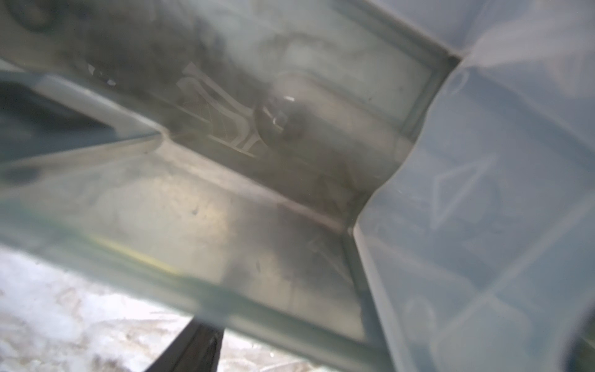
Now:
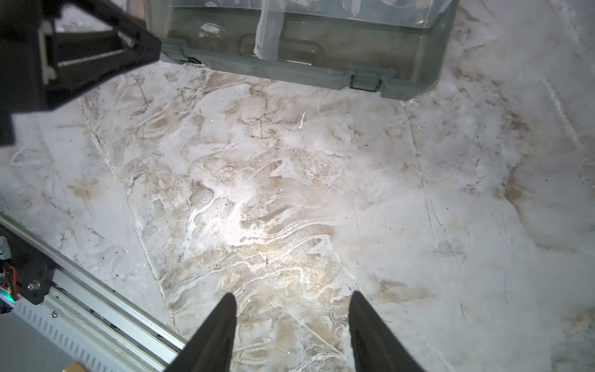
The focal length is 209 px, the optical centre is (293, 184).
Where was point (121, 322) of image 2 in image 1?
out of view
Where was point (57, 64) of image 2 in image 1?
moved
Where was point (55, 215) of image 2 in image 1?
out of view
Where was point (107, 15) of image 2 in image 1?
moved
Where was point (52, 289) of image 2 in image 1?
out of view
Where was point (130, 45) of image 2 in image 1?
out of view
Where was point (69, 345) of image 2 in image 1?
out of view
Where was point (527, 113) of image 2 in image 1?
out of view
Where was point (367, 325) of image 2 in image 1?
on the gripper
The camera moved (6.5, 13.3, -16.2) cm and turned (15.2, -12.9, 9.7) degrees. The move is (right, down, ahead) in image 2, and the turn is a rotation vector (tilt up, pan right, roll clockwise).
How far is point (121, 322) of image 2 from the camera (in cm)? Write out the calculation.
Match in image 1: out of view, so can't triangulate
Depth by eye ≈ 30.1 cm
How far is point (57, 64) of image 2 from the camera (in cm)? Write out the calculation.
Match in image 1: it moved, so can't triangulate
Depth by eye ≈ 11.2 cm
